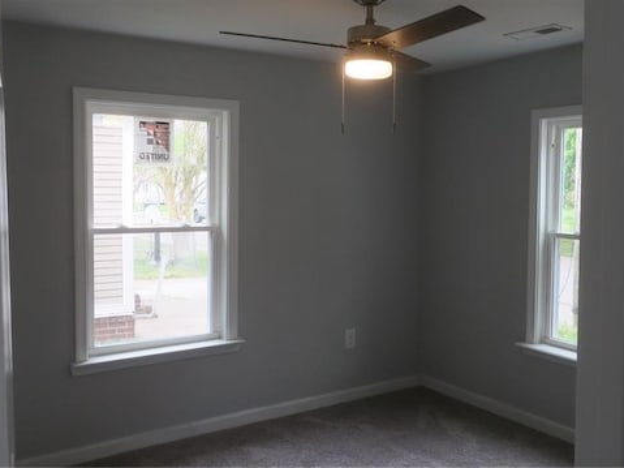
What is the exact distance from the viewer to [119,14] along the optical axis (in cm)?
319

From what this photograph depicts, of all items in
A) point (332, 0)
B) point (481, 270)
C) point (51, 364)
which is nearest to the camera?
point (332, 0)

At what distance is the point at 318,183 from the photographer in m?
4.39

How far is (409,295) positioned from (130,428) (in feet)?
7.52

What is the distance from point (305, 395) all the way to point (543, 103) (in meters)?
2.58

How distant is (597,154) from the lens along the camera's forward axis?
2.15ft

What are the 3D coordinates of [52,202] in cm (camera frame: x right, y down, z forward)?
(-144, -17, 351)

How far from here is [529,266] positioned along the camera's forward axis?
404 cm

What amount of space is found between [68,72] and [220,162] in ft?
3.41

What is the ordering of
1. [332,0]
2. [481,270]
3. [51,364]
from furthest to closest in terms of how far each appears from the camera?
[481,270] > [51,364] > [332,0]

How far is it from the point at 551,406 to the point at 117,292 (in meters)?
2.85

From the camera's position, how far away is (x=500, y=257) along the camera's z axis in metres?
4.27

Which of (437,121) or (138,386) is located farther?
(437,121)

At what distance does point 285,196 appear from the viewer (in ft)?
13.9

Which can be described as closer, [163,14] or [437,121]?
[163,14]

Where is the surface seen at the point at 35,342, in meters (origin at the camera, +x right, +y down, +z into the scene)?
(-1.53, 0.60, 3.50)

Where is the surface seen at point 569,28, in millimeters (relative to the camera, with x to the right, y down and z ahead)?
(1386, -1106, 3260)

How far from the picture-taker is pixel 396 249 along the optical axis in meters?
4.82

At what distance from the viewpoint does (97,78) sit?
141 inches

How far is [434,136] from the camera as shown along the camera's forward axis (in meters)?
4.79

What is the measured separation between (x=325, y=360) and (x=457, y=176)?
1.69m

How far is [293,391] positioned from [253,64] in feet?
7.42

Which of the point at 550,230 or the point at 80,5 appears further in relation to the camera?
the point at 550,230
